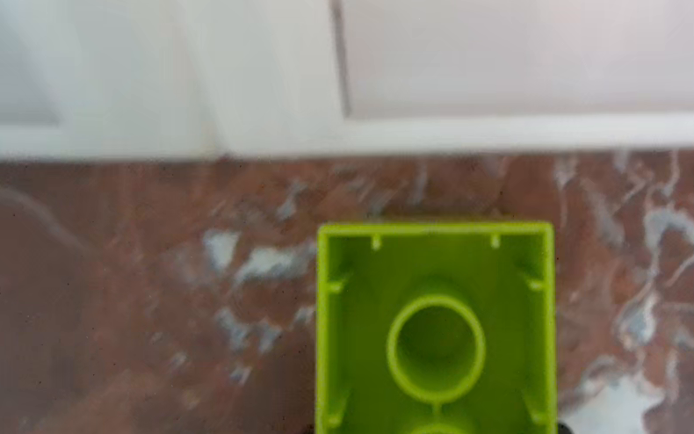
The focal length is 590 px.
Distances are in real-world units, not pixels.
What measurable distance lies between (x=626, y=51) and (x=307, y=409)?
7.5cm

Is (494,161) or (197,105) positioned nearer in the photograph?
(197,105)

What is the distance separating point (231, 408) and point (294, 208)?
3.2cm

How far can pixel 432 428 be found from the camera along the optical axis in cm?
8.2

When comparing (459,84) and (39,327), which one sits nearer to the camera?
(459,84)

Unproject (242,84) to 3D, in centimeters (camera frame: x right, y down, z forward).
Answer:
(-1.1, -1.4, 6.5)

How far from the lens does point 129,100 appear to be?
69mm

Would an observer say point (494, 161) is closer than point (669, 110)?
No

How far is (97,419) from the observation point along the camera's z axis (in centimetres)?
11.1

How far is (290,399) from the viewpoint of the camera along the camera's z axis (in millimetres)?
107

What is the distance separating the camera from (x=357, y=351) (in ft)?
0.285

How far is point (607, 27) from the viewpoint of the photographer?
0.058 m

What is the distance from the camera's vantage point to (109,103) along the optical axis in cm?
7.0

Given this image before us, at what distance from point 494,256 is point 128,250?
0.062m

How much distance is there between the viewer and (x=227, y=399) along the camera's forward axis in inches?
4.26

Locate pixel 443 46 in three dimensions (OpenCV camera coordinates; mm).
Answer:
(10, -17, 61)

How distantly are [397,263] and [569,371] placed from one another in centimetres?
4.1

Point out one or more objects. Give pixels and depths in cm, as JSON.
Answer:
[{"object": "red bin", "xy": [692, 30], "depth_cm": 5.8}, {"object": "lime brick", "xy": [437, 404], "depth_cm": 8.5}]
